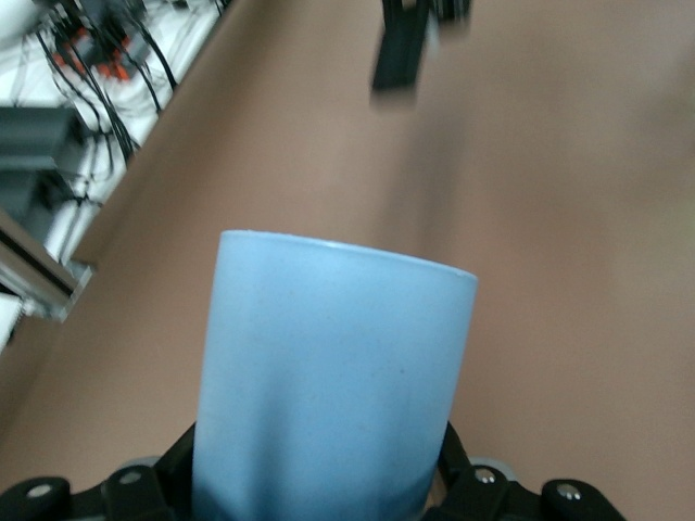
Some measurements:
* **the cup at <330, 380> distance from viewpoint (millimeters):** 90
